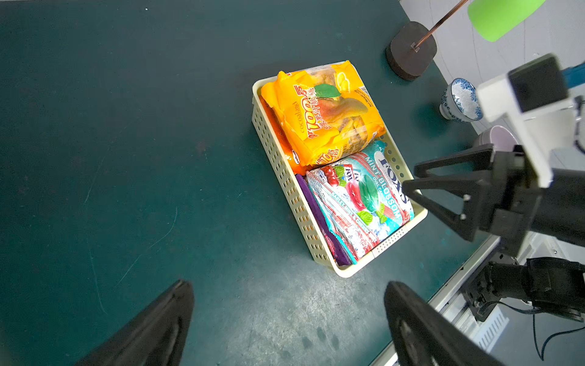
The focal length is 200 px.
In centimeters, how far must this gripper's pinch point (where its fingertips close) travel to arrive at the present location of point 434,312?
5.7

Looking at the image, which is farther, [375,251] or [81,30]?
[81,30]

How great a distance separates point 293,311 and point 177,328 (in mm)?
274

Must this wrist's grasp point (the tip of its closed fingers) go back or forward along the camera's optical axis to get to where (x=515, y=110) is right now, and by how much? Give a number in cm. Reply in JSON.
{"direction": "forward", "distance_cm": 7.6}

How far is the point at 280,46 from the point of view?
43.5 cm

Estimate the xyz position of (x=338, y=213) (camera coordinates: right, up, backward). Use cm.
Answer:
(7.1, -4.9, -29.7)

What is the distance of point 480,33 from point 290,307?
21.88 inches

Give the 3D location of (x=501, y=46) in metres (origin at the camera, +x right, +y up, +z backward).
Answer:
(0.541, 0.312, -0.521)

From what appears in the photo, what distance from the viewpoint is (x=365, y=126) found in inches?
11.62

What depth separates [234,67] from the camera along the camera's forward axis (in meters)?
0.390

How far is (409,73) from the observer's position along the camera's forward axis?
522mm

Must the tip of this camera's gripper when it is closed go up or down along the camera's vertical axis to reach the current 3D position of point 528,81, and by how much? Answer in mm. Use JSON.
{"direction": "up", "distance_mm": 121}

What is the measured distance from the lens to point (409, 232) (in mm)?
422

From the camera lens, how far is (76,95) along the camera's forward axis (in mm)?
298

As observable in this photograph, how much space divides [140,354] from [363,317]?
0.373 m

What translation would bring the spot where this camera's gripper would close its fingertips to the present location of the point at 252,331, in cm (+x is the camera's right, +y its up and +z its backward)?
(-5.3, -15.7, -19.8)

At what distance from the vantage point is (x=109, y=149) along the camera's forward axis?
29.4 cm

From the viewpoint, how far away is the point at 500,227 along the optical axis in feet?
0.595

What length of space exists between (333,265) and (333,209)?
2.78 inches

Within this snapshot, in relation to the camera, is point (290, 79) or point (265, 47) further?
point (265, 47)

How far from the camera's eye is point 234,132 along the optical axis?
1.178ft

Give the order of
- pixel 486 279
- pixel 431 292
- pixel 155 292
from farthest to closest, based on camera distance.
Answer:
pixel 486 279
pixel 431 292
pixel 155 292

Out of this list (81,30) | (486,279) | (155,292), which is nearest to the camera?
(155,292)

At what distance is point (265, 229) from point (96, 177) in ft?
0.810

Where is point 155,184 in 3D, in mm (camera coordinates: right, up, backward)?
(-196, -10, -301)

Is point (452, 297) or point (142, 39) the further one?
point (452, 297)

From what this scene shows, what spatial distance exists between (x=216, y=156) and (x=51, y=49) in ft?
0.906
